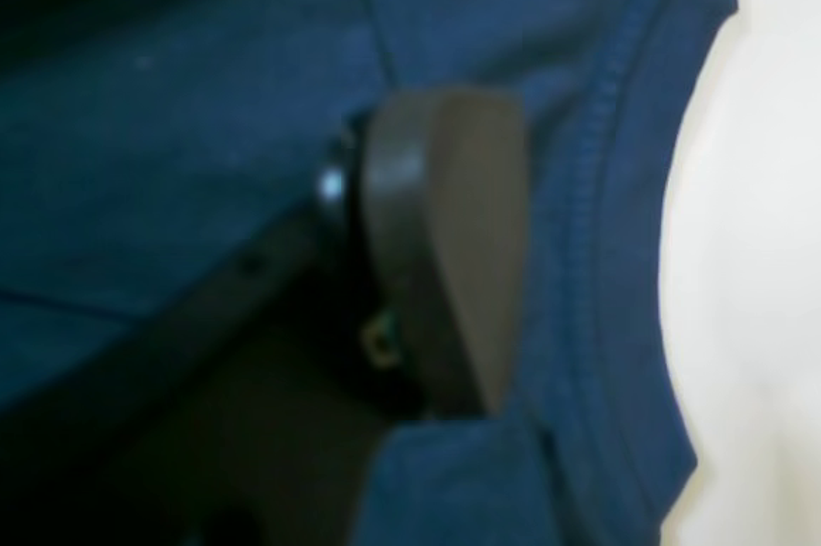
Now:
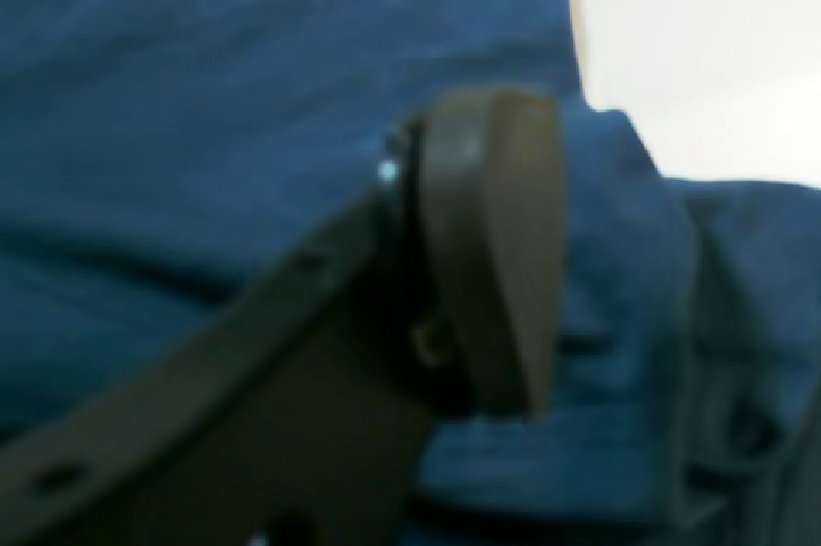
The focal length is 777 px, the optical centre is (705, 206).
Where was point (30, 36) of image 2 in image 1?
out of view
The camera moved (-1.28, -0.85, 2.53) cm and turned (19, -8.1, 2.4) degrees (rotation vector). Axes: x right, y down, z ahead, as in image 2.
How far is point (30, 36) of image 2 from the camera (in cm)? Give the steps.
Same point in image 1: out of view, so can't triangulate
Depth by eye ≈ 18.1 cm
